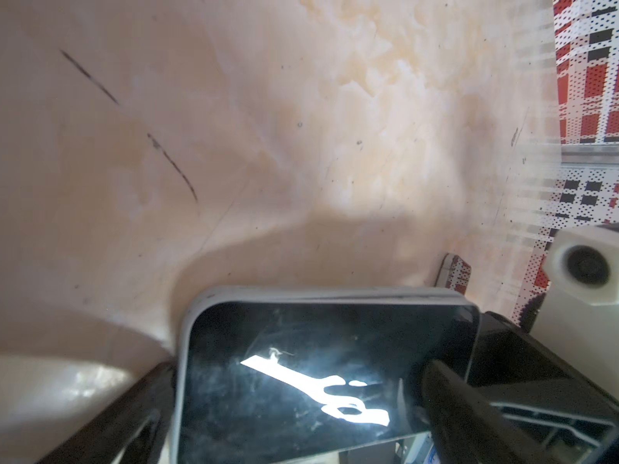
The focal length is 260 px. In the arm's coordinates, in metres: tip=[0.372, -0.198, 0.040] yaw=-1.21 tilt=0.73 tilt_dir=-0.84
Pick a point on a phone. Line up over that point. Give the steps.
Phone: at (323, 382)
Where the gripper would land: (276, 361)
Error right in the image ≈ 0.020 m
Error up in the image ≈ -0.017 m
Image right, in the arm's axes = (cos(yaw), sin(yaw)) = (cos(-1.21), sin(-1.21)) = (0.353, -0.936)
Image up, in the arm's axes = (-sin(yaw), cos(yaw)) = (0.936, 0.353)
Move = error right × image right + error up × image up = 0.020 × (0.353, -0.936) + (-0.017) × (0.936, 0.353) = (-0.009, -0.025) m
Target = tip + move = (0.372, -0.198) + (-0.009, -0.025) = (0.363, -0.223) m
Distance to move = √((-0.009)² + (-0.025)²) = 0.027 m
Already lined up (within 0.02 m)? 0.027 ≥ 0.02, so no
